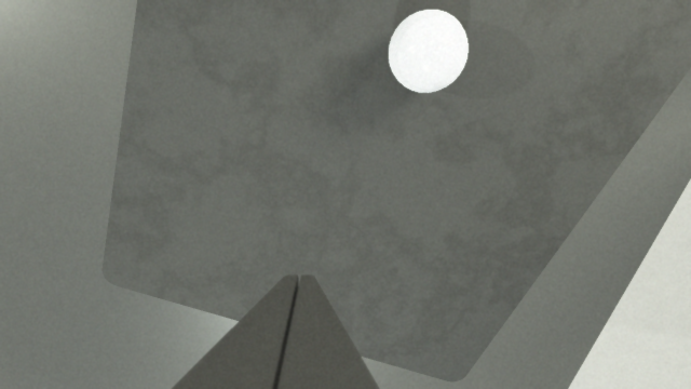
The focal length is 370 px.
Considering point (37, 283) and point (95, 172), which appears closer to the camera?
point (95, 172)

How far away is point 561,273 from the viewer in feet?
0.90

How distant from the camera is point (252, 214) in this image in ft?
0.84

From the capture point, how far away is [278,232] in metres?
0.26

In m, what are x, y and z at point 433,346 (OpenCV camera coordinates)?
(0.071, 0.123, 0.304)

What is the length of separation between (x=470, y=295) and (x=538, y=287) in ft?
0.17

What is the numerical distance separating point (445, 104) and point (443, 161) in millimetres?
36

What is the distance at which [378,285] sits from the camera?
27.9 centimetres

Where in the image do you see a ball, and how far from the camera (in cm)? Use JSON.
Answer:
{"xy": [428, 51], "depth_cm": 17.4}

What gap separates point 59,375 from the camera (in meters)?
0.32

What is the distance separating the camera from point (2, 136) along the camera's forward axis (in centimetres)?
23.5

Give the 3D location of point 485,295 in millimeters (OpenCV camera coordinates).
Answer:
(105, 76, 282)

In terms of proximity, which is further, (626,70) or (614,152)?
(614,152)

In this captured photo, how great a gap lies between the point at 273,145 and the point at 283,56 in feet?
0.17

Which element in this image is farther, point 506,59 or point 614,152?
point 614,152

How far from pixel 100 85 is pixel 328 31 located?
13.8 centimetres

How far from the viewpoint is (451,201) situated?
0.820ft

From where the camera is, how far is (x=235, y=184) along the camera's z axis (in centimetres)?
24.6
